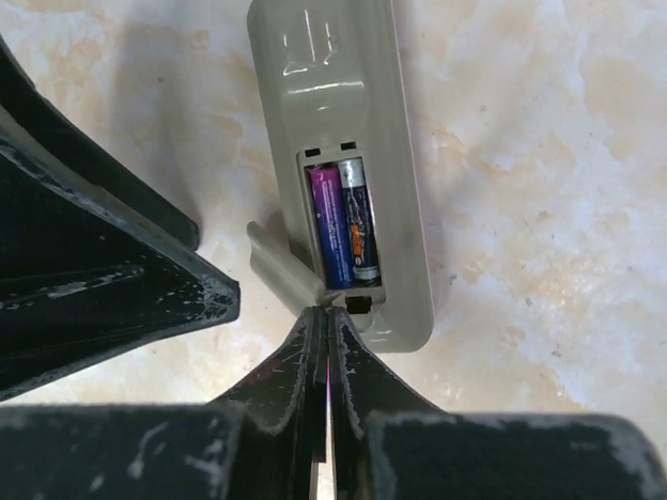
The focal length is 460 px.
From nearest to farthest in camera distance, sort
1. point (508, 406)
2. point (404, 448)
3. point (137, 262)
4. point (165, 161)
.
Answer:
point (404, 448)
point (137, 262)
point (508, 406)
point (165, 161)

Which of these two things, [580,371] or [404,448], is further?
[580,371]

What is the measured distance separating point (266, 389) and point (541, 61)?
5.26 inches

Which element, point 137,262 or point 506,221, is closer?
point 137,262

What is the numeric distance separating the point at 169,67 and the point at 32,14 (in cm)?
7.3

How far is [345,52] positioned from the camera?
0.147m

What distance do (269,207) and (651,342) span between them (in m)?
0.149

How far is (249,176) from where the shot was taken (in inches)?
7.47

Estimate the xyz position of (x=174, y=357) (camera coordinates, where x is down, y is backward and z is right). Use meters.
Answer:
(0.052, -0.225, -0.077)

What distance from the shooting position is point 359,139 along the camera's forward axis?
0.151 metres

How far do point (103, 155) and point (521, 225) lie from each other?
6.00 inches

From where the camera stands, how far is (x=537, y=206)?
6.23 inches

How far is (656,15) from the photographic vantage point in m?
0.135

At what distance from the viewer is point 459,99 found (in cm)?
15.8

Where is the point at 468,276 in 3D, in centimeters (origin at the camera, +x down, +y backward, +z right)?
(1.0, -17.1, 5.0)

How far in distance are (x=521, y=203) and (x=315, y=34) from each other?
0.294ft

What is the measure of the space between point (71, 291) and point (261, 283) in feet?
0.288

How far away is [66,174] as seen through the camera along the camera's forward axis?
10.9cm

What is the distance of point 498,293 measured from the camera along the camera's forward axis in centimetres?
16.9

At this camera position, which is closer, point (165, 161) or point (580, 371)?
point (580, 371)

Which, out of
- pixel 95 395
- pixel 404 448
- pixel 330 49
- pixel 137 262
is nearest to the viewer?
pixel 404 448

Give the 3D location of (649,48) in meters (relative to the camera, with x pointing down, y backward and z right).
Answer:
(-0.061, -0.138, 0.096)

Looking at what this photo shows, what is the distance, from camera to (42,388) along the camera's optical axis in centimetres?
26.2
